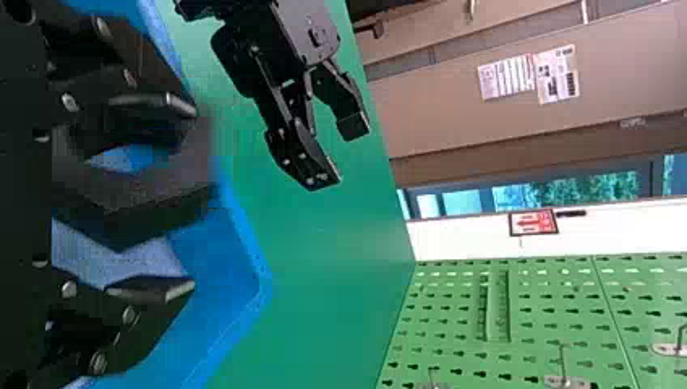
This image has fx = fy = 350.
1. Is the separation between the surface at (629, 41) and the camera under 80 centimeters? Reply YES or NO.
NO
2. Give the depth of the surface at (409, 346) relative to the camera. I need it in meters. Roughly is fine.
0.88 meters
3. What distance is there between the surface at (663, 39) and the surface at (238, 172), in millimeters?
2314 millimeters
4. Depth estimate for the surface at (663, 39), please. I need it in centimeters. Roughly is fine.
177 centimeters
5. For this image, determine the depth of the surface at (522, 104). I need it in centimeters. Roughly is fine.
210 centimeters
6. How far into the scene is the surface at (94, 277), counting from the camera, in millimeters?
304 millimeters
